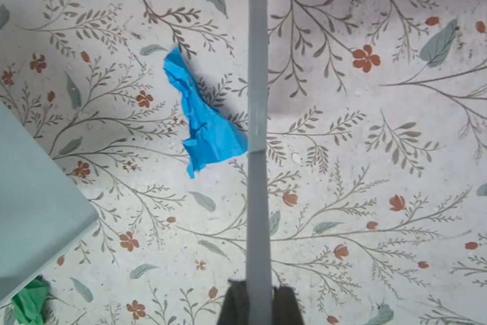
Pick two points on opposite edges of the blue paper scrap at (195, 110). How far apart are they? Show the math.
Real size: about 9.1 cm
Edges: (168, 54), (220, 161)
Size in pixels = sqrt((220 - 168)^2 + (161 - 54)^2) = 119 px
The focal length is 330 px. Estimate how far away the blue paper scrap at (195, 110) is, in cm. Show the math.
Distance = focal length * real size / size in pixels = 330 * 9.1 / 119 = 25.2 cm
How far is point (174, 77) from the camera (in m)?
0.26
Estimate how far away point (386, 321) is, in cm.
26.0
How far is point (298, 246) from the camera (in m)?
0.27
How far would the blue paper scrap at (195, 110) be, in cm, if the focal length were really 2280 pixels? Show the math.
Distance = focal length * real size / size in pixels = 2280 * 9.1 / 119 = 174.4 cm
